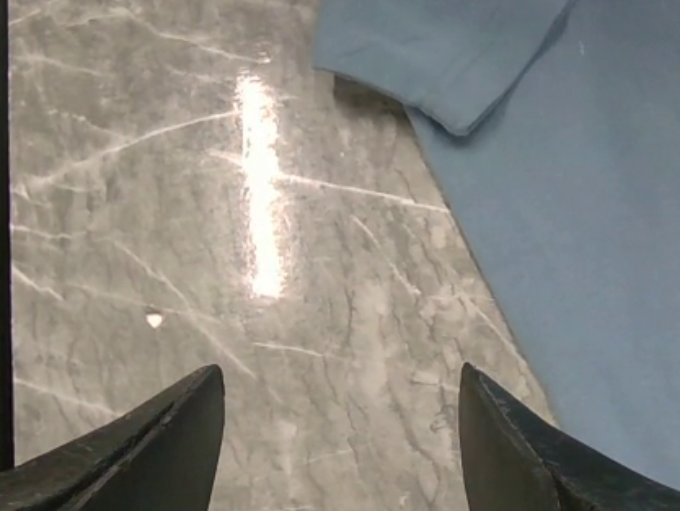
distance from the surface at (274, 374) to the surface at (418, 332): 6.6 centimeters
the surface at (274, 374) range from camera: 28.1 centimeters
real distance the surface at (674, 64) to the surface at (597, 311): 11.3 centimeters
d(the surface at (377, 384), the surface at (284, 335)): 4.7 centimeters
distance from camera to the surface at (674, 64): 27.7 centimeters
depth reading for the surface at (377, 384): 27.2 centimeters
